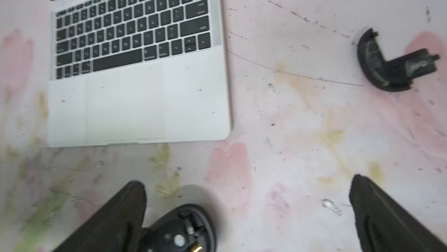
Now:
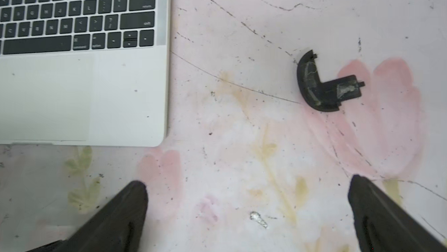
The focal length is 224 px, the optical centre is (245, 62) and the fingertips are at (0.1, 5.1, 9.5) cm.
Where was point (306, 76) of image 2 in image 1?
[368, 57]
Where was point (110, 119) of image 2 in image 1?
[181, 118]
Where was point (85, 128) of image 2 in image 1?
[161, 128]
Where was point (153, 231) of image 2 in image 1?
[229, 218]
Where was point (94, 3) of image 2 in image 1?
[157, 17]
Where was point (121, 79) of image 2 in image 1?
[186, 81]
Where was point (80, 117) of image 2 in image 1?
[156, 118]
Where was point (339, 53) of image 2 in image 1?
[404, 28]
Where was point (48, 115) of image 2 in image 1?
[131, 119]
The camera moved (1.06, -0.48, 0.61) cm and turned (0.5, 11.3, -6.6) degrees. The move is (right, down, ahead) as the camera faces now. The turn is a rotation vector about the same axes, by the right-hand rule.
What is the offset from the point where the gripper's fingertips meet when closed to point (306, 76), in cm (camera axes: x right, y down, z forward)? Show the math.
In image 1: (368, 57)
Lens distortion: small
Without the rotation = (368, 57) rotated by (-0.5, -11.3, 6.6) degrees = (315, 70)
Parallax in x = 315 - 306 = 9 px, too small to triangulate
Depth ≈ 20.9 cm
Right of the camera = (x - centre x) × depth / focal length = (306 - 245) × 20.9 / 224 = 5.7 cm
Down from the camera = (y - centre y) × depth / focal length = (76 - 62) × 20.9 / 224 = 1.3 cm
From the fingertips = (right, down, depth) - fingertips = (5.7, 1.3, 20.9) - (0.1, 5.1, 9.5) = (5.6, -3.8, 11.4) cm
If I closed now, would that point be between the fingertips? no
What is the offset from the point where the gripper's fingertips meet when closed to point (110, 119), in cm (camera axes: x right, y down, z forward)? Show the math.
In image 1: (181, 118)
Lens distortion: small
Without the rotation = (181, 118) rotated by (-0.5, -11.3, 6.6) degrees = (123, 114)
Parallax in x = 123 - 110 = 13 px
Pixels from centre = 123 - 245 = -122 px
Depth = (focal length × move right - pixels from centre × move ahead) / parallax = (224 × 1.06 - (-122) × 0.61) / 13 = (237.44 - (-74.42)) / 13 = 311.86 / 13 = 24.0 cm
Right of the camera ≈ -14.5 cm
Down from the camera ≈ 5.6 cm
From the fingertips = (right, down, depth) - fingertips = (-14.5, 5.6, 24.0) - (0.1, 5.1, 9.5) = (-14.6, 0.5, 14.5) cm
If I closed now, would that point be between the fingertips? no
